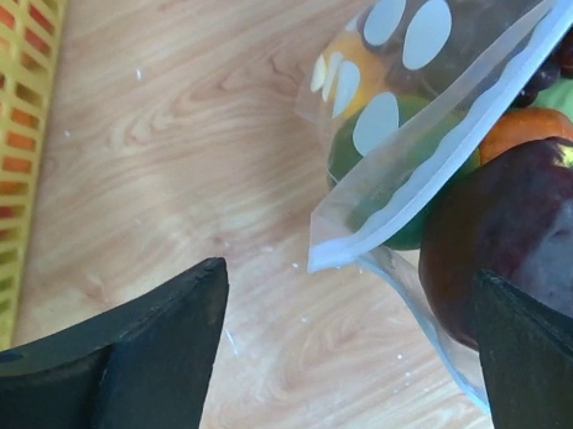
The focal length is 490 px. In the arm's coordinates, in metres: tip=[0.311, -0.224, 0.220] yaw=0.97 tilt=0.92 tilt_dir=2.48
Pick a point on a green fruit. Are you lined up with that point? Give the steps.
Green fruit: at (343, 157)
Spot straight below the gripper: (346, 274)
Gap right in the picture ≈ 0.002 m
Gap up in the picture ≈ 0.047 m
Picture right, in the arm's axes = (cos(yaw), sin(yaw)) = (cos(0.97), sin(0.97)) = (0.565, 0.825)
Picture up, in the arm's axes = (-sin(yaw), cos(yaw)) = (-0.825, 0.565)
Move = gap right × picture right + gap up × picture up = 0.002 × (0.565, 0.825) + 0.047 × (-0.825, 0.565) = (-0.038, 0.028) m
Goal = tip + move = (0.311, -0.224) + (-0.038, 0.028) = (0.273, -0.196) m
Length of the move = √((-0.038)² + 0.028²) = 0.047 m
Lined up (within 0.02 m)? 0.047 ≥ 0.02, so no
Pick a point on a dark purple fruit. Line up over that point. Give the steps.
Dark purple fruit: at (541, 216)
Spot straight below the gripper: (346, 274)
Gap right in the picture ≈ 0.064 m
Gap up in the picture ≈ 0.020 m
Picture right, in the arm's axes = (cos(yaw), sin(yaw)) = (cos(0.97), sin(0.97)) = (0.565, 0.825)
Picture up, in the arm's axes = (-sin(yaw), cos(yaw)) = (-0.825, 0.565)
Move = gap right × picture right + gap up × picture up = 0.064 × (0.565, 0.825) + 0.020 × (-0.825, 0.565) = (0.020, 0.064) m
Goal = tip + move = (0.311, -0.224) + (0.020, 0.064) = (0.331, -0.160) m
Length of the move = √(0.020² + 0.064²) = 0.067 m
Lined up to begin with (within 0.02 m)? 0.067 ≥ 0.02, so no
